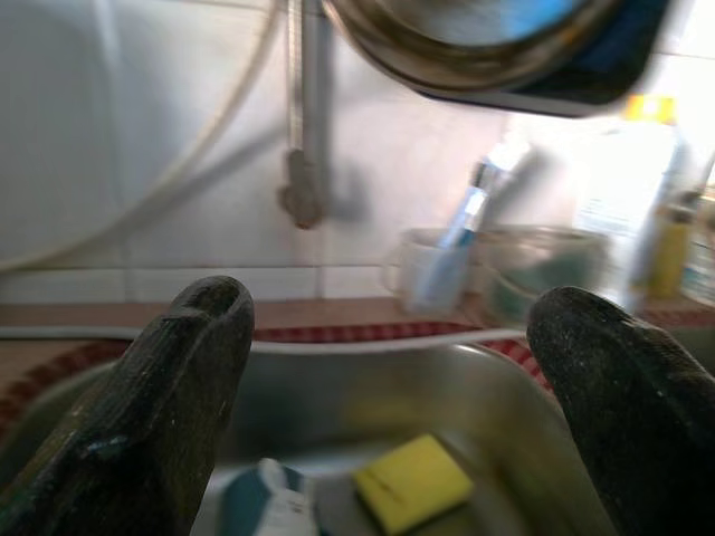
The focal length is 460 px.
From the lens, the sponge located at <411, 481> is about seventeen inches away.
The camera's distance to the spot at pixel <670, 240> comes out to twenty-one inches.
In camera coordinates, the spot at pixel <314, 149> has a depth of seventeen inches.
